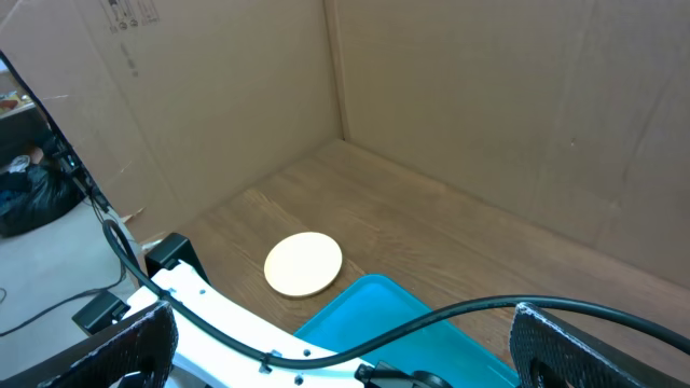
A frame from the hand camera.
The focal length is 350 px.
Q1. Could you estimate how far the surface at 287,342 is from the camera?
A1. about 25.0 cm

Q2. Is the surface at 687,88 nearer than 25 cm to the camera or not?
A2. no

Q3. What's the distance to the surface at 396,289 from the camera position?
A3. about 74.9 cm

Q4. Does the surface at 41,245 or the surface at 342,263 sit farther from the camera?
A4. the surface at 41,245

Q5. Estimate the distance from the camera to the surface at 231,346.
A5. about 24.5 cm

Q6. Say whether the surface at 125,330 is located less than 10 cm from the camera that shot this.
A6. yes

